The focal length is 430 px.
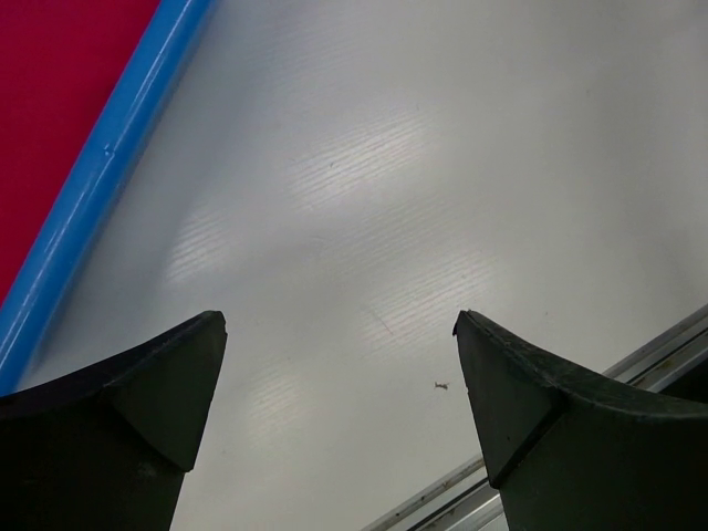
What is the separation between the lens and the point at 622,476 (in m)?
0.060

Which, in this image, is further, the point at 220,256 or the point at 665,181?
the point at 665,181

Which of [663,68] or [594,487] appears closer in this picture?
[594,487]

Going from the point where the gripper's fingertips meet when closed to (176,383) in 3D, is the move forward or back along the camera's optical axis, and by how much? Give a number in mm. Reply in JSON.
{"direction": "back", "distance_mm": 40}

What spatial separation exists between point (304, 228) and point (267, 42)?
140mm

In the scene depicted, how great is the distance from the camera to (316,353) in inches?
13.05

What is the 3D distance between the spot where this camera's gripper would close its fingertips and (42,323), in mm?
133

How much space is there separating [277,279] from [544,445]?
0.259 meters

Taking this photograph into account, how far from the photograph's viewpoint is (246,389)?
1.048 feet

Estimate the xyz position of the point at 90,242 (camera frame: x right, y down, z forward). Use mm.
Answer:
(-118, -13, 189)

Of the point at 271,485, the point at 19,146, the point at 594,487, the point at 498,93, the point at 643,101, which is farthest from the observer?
the point at 643,101

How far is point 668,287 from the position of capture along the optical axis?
1.357ft

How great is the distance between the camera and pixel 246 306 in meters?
0.318

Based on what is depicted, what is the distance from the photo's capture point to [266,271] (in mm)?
321

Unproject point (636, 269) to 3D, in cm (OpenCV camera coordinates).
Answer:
(26.3, -0.2, 40.4)

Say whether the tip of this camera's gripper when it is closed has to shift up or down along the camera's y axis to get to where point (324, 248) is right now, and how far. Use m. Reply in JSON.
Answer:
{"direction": "up", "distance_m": 0.034}

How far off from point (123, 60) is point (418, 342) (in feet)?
0.974

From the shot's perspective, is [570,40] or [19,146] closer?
[19,146]

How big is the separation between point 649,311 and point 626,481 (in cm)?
42.4

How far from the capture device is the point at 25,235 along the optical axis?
281 millimetres

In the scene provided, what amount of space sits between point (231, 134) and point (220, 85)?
35 millimetres

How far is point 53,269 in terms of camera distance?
180 mm

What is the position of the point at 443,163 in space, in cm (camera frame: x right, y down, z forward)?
(7.0, -8.9, 35.3)

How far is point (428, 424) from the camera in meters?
0.355

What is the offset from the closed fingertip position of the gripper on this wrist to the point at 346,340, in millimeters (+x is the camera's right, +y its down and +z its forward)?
(-2, 37, 187)

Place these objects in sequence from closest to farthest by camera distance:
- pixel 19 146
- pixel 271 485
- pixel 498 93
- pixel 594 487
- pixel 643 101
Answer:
pixel 594 487 → pixel 19 146 → pixel 271 485 → pixel 498 93 → pixel 643 101

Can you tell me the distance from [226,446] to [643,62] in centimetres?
49.4
